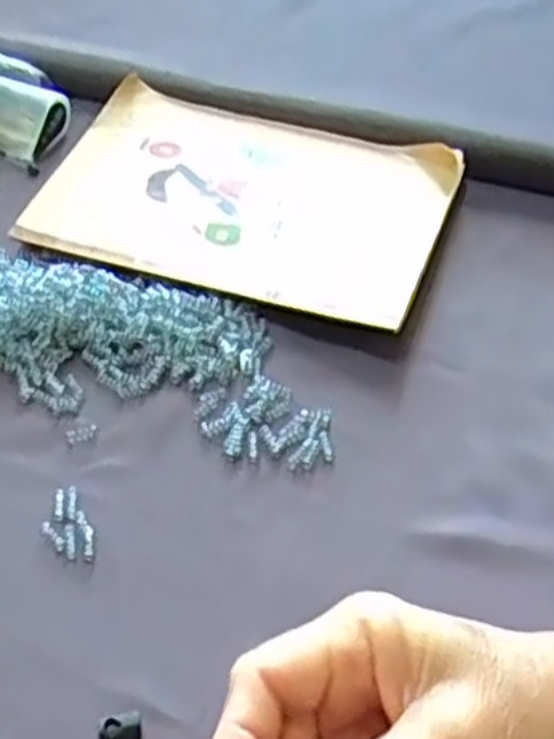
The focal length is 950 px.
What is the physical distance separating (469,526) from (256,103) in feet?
0.97

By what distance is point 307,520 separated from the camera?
0.39m

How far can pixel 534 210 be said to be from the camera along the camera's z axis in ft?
1.77

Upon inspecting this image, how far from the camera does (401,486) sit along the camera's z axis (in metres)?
0.40

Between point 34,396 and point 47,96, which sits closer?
point 34,396

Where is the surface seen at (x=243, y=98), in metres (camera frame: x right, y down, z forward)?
(-0.020, -0.164, 0.567)

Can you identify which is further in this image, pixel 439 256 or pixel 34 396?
pixel 439 256

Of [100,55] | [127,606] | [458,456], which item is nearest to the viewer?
[127,606]

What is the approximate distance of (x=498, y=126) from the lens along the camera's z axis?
22.17 inches

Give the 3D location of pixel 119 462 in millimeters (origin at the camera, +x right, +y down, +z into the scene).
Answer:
(-68, 40, 402)

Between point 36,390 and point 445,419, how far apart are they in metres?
0.18

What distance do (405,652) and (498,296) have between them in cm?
24.9

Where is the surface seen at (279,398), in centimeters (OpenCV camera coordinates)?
(0.1, 1.3, 42.6)

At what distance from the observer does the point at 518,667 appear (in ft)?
0.90

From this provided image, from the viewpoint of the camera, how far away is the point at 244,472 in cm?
40.3

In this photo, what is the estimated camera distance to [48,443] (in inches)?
16.07

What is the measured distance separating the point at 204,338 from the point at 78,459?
85mm

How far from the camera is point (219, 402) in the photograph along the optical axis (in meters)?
0.42

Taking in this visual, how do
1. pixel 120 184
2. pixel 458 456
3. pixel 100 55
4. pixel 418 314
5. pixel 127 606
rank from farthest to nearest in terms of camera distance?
pixel 100 55 > pixel 120 184 > pixel 418 314 > pixel 458 456 > pixel 127 606

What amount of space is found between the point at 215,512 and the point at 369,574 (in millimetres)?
66

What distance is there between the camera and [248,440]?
0.41m

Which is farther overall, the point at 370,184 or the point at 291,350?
the point at 370,184

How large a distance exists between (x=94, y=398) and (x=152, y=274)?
0.253ft
